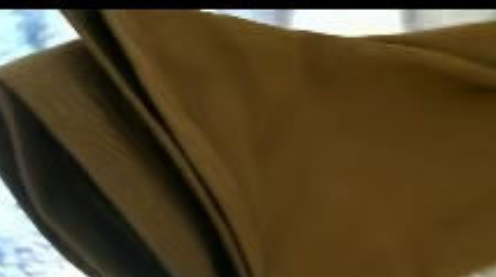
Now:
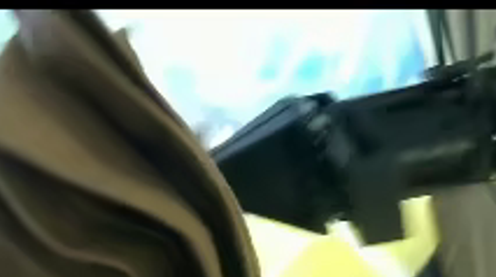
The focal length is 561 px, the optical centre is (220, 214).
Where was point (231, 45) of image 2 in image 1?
out of view
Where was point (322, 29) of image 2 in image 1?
out of view
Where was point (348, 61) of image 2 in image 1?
out of view
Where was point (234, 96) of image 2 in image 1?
out of view
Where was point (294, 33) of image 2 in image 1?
out of view
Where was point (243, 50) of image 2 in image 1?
out of view
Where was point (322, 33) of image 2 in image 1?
out of view
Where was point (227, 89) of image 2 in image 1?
out of view
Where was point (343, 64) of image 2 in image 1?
out of view
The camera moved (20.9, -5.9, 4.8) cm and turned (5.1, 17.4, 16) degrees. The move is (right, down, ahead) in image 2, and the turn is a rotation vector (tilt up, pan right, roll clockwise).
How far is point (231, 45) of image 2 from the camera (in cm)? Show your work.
Same point in image 1: out of view, so can't triangulate
Depth ≈ 51.3 cm
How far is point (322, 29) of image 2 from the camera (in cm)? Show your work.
Same point in image 1: out of view, so can't triangulate
Depth ≈ 62.5 cm
